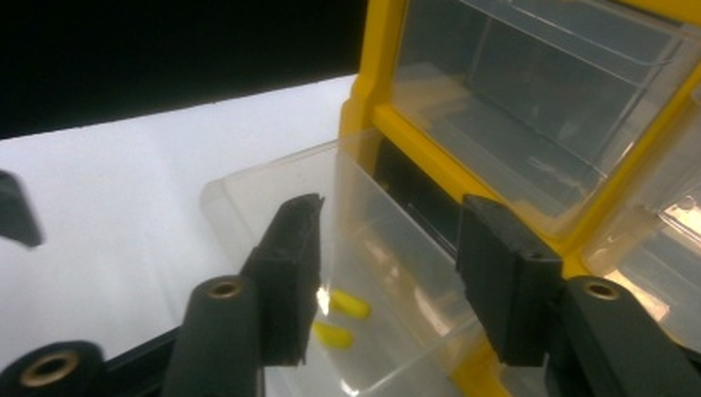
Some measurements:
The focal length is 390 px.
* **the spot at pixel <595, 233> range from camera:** 5.5 in.
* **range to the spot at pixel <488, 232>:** 3.3 in.
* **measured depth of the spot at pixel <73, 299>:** 9.4 in.
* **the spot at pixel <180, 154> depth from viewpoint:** 13.7 in.
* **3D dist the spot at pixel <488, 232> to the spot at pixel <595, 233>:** 3.2 in.
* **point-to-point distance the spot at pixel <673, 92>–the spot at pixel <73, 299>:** 12.1 in.
